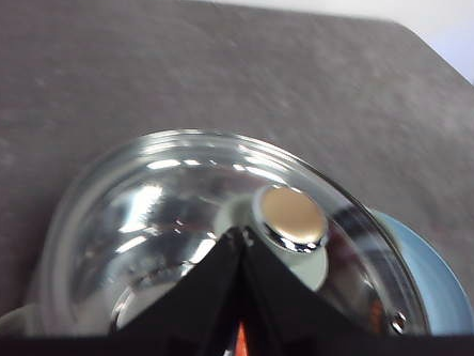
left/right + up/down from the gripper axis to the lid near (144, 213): Left: 69 mm and down: 98 mm
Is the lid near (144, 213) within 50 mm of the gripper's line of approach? Nope
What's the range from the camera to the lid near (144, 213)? Roughly 351 mm
